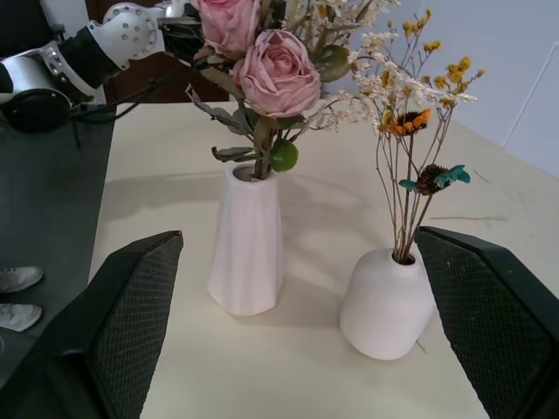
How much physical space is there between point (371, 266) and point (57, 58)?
372mm

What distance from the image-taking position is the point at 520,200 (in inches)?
22.60

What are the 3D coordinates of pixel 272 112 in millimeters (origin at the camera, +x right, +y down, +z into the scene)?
(0, -58, 209)

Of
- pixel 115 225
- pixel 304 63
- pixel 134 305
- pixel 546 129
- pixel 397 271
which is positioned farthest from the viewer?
pixel 546 129

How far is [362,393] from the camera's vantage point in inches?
11.33

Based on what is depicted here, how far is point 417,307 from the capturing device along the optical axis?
27.1 cm

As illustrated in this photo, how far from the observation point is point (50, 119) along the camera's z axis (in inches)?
14.03

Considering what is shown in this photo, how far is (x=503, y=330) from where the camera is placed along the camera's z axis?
0.065 metres

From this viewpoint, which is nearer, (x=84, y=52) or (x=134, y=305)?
(x=134, y=305)

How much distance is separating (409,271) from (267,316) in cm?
14.5

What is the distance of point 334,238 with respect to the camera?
0.450 metres

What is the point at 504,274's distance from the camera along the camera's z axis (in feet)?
0.223

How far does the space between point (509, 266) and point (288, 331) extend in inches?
11.16

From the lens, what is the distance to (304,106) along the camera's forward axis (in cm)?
21.1

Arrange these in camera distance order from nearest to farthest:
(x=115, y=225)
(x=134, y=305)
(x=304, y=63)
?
(x=134, y=305)
(x=304, y=63)
(x=115, y=225)

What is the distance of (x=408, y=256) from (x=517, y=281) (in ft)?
0.748

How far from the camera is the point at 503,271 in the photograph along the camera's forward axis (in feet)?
0.226

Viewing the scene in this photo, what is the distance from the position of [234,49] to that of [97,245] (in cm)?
30.3

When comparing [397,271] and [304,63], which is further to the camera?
[397,271]

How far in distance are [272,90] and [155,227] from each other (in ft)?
0.967

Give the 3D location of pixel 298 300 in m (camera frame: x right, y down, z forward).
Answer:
(0.027, 0.099, 0.361)

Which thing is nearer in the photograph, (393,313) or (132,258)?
(132,258)

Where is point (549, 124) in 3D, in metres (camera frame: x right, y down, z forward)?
(0.532, -0.158, 0.646)
